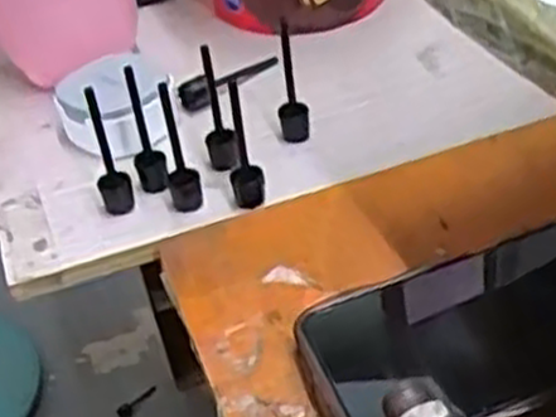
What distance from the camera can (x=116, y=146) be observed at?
0.493 metres

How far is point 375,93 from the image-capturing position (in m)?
0.506

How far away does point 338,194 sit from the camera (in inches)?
17.09

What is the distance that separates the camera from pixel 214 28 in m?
0.564

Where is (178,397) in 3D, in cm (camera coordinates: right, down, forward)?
(-13.0, 24.8, 127.8)

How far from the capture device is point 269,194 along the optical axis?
17.66 inches

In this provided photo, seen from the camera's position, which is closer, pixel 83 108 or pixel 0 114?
pixel 83 108

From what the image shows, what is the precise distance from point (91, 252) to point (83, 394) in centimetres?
95.8

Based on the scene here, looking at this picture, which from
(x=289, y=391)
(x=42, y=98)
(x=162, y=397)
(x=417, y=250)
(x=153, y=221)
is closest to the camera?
(x=289, y=391)

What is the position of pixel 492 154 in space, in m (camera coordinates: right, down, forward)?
(0.097, -0.024, 0.433)

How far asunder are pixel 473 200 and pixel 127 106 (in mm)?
174

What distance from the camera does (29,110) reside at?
0.531m

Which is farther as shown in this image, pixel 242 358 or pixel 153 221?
pixel 153 221

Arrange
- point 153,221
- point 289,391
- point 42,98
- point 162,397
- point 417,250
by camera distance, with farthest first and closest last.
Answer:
point 162,397 > point 42,98 > point 153,221 > point 417,250 > point 289,391

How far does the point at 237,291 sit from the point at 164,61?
0.488 feet

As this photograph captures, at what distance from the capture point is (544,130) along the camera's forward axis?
0.442m

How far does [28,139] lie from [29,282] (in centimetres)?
11.9

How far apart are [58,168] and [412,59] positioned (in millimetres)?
198

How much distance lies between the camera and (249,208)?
438 millimetres

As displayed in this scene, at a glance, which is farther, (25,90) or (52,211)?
(25,90)

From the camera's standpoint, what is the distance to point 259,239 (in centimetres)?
41.9

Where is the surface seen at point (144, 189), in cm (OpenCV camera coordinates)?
(-6.2, -0.9, 45.3)

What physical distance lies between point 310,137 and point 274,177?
3.4cm
